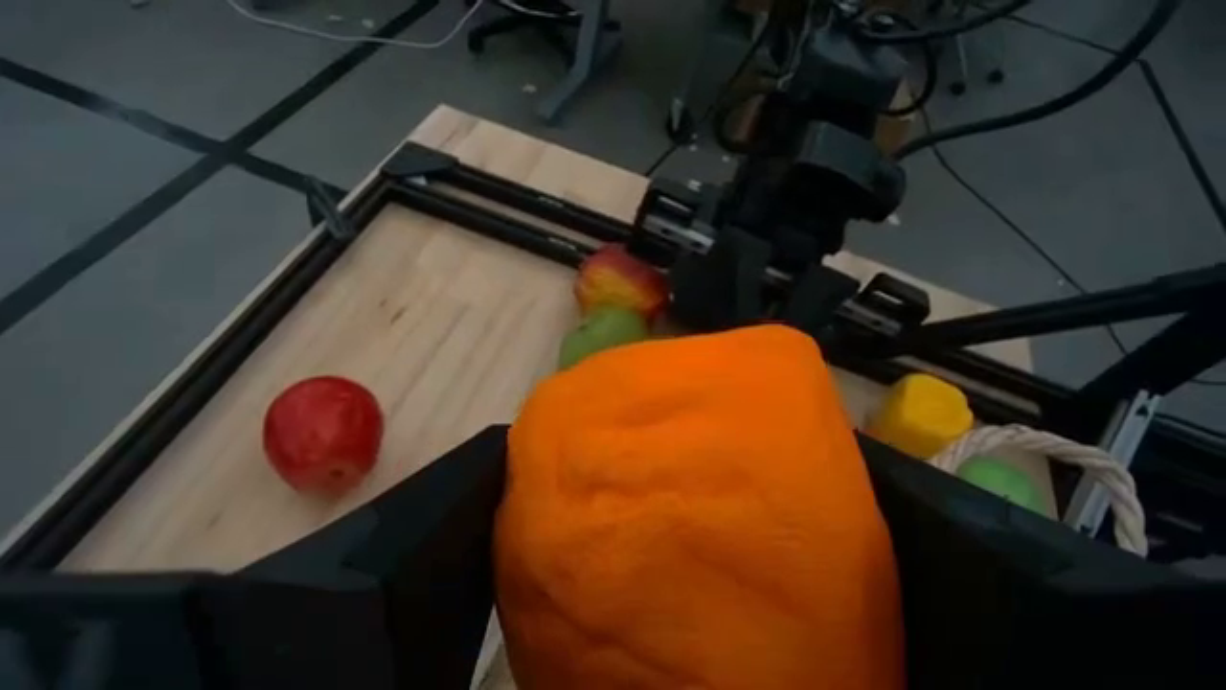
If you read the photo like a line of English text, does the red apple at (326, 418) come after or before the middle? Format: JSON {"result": "before"}
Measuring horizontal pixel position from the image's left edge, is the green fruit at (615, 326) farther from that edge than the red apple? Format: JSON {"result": "yes"}
